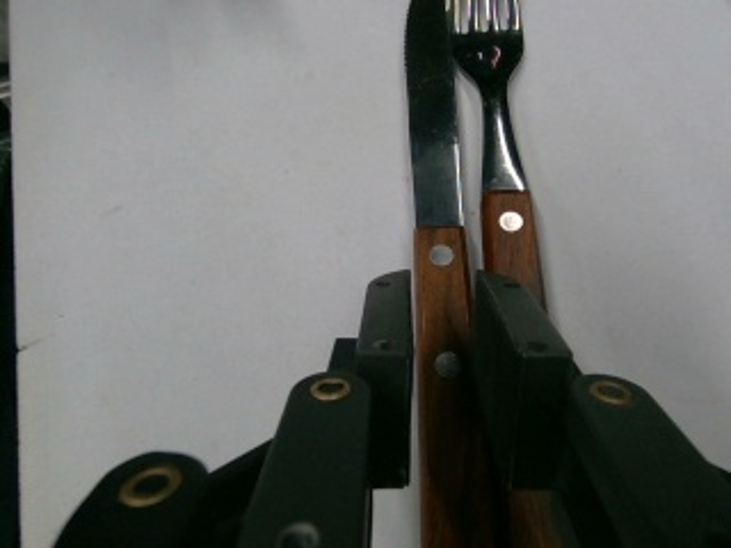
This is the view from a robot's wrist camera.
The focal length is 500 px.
Query: Estimate the distance between the camera and the spot at (590, 281). [cm]
Result: 12.3
Query: For my depth test, please say which of the spot at (668, 33) and the spot at (480, 432) is the farther object.
Result: spot at (668, 33)
Query: What is the direct line distance between the spot at (394, 90) and the spot at (250, 418) (cm)?
Result: 10.6
Query: Is the spot at (165, 76) nearer the camera than the spot at (250, 418), or is it the reverse?
Result: spot at (250, 418)
